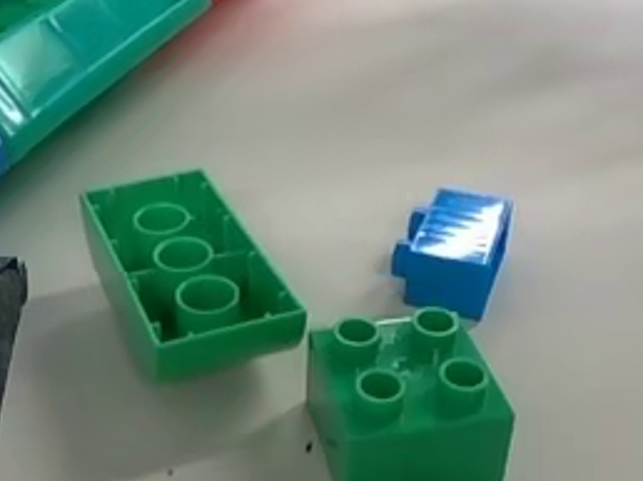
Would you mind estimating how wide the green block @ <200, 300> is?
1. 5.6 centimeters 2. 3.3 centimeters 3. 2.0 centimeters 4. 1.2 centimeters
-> 2
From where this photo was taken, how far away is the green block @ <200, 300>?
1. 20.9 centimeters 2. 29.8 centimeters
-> 1
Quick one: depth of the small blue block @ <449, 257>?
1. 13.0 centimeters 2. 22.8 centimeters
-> 2
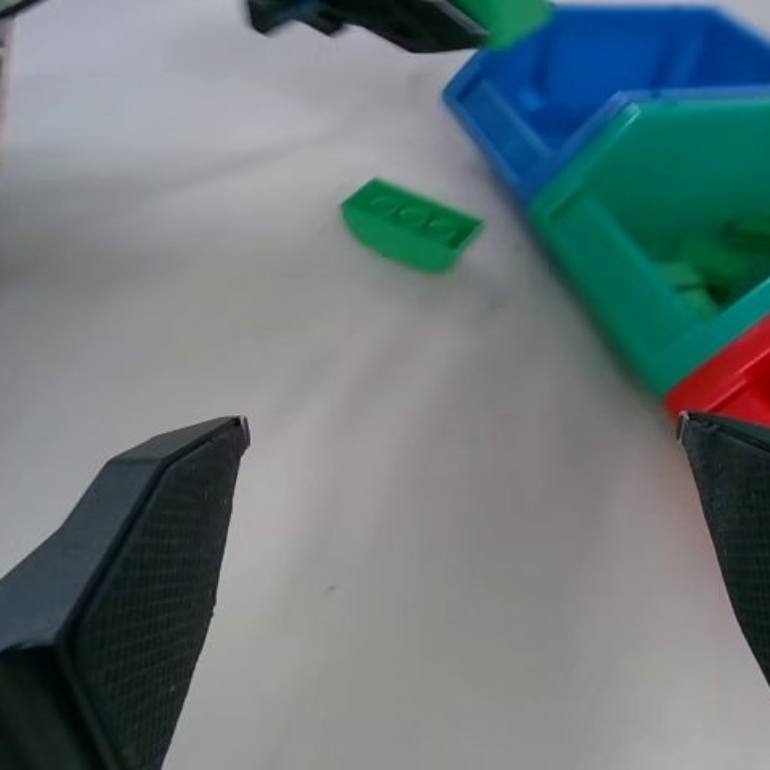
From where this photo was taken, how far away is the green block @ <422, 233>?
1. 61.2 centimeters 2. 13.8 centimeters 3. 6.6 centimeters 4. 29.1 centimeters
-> 4
